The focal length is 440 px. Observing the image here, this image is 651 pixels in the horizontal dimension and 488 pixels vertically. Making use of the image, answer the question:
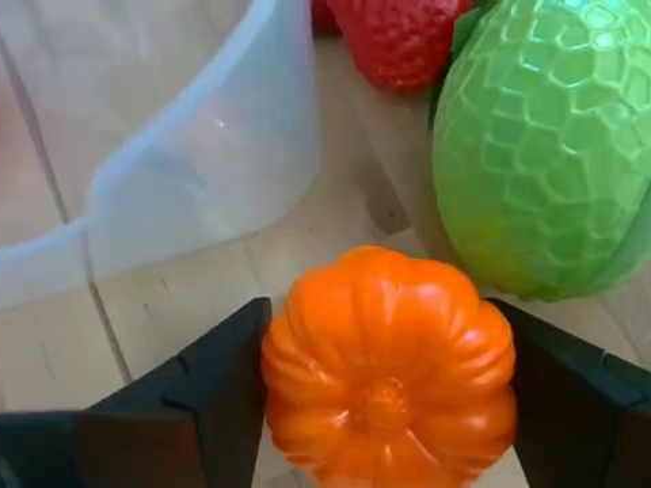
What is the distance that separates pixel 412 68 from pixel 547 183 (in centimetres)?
4.5

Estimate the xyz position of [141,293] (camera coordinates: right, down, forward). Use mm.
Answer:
(-50, 13, 122)

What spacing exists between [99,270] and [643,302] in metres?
0.144

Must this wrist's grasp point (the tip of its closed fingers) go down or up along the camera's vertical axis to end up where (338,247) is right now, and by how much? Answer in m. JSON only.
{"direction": "up", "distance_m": 0.018}

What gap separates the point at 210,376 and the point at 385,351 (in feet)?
0.095

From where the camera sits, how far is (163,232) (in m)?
0.123

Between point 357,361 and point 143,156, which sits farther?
point 143,156

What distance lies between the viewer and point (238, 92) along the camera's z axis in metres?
0.123

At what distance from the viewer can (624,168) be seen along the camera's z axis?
2.77 inches

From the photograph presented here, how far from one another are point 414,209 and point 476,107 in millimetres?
40

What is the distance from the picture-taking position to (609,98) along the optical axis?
0.070m

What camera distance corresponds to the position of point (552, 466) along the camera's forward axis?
73 mm

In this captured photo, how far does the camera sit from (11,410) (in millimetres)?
123

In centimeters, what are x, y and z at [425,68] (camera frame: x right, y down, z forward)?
(2.3, -4.1, 10.0)

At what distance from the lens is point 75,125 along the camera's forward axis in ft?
0.426

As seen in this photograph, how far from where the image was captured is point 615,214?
0.072 metres

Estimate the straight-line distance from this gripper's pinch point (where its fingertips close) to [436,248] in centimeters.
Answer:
2.2

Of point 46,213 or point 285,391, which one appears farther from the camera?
point 46,213

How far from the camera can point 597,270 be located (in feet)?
0.251

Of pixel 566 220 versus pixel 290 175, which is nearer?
pixel 566 220

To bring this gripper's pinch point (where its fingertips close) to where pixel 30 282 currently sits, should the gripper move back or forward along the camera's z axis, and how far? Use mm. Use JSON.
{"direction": "forward", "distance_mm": 18}

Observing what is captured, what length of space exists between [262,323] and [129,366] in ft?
0.173

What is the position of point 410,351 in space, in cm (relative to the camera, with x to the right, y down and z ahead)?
(1.5, 1.9, 7.5)

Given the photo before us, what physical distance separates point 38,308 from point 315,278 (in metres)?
0.089

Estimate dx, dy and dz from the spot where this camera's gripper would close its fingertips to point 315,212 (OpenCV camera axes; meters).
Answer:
(-0.019, -0.027, 0.010)
